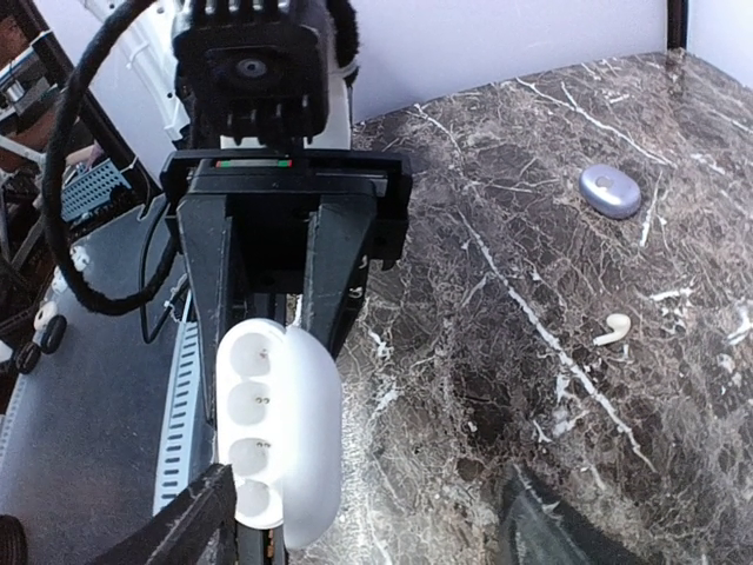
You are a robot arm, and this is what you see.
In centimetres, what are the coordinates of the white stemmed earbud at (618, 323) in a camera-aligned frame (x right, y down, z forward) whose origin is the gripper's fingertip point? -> [17.9, -2.4, 15.4]
